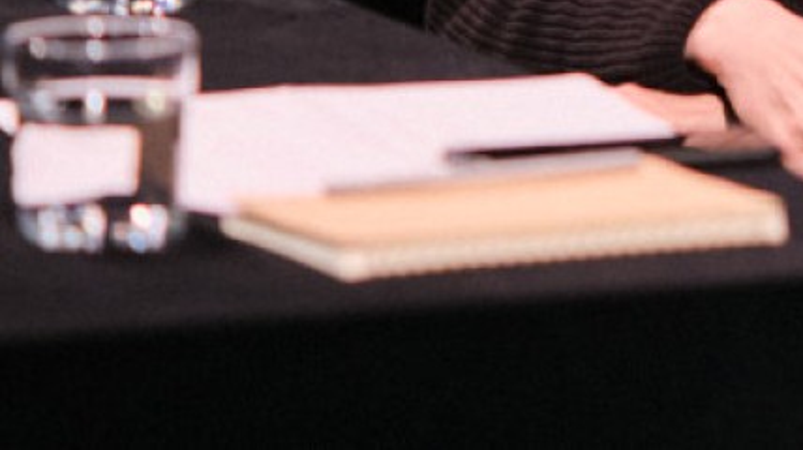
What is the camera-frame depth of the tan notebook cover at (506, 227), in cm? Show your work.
Edges: (238, 242), (774, 195)
Actual size across the line of sight ≈ 25.6 cm
Size in the image = sqrt((774 - 238)^2 + (242 - 195)^2) = 538 px
Focal length ≈ 13650 px
Distance = focal length * actual size / size in the image = 13650 * 25.6 / 538 = 649.5 cm
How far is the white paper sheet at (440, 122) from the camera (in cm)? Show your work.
Edges: (179, 199), (660, 118)
Actual size across the line of sight ≈ 23.8 cm
Size in the image = sqrt((660 - 179)^2 + (199 - 118)^2) = 488 px
Distance = focal length * actual size / size in the image = 13650 * 23.8 / 488 = 665.7 cm
